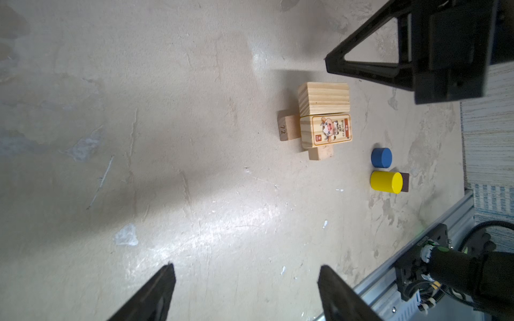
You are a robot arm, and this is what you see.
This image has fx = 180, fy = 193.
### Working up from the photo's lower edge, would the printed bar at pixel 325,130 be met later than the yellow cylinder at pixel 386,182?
Yes

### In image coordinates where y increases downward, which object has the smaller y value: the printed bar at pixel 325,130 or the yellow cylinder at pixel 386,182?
The printed bar

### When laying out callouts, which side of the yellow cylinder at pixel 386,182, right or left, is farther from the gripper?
Right

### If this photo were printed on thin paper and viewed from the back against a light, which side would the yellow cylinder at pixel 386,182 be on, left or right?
Left

